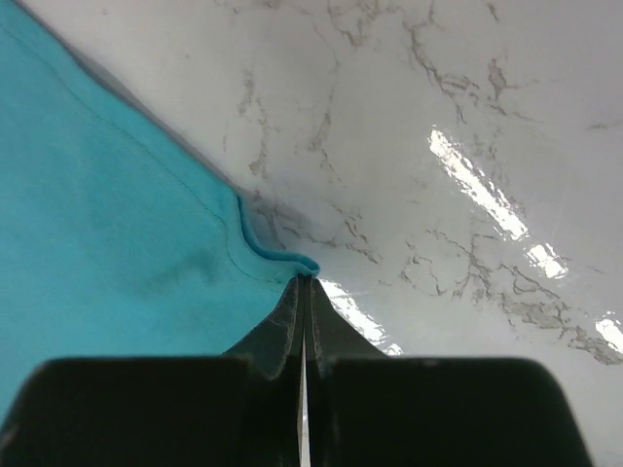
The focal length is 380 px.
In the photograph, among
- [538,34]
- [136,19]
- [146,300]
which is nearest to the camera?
[538,34]

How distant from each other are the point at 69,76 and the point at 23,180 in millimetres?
59

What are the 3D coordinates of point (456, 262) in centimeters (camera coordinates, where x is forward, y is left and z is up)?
(15.7, -6.0, -1.2)

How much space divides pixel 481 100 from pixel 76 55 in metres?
0.166

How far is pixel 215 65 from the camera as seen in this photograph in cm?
15.1

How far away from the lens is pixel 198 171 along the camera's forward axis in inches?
6.48

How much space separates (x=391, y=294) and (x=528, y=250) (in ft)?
0.187

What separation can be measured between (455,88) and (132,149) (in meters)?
0.136

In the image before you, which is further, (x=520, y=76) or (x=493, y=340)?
(x=493, y=340)

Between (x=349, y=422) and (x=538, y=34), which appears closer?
(x=349, y=422)

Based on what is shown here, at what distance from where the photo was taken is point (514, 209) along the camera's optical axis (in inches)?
5.77

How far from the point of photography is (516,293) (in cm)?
15.6

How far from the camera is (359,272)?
6.54 inches

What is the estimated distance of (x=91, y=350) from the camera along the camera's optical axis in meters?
0.209

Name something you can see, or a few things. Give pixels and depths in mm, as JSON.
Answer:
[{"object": "hem", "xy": [167, 146], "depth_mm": 164}]

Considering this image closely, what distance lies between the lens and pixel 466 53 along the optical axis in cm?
13.4

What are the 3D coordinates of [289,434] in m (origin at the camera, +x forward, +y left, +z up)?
(0.063, 0.003, -0.033)

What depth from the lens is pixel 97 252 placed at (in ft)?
0.616
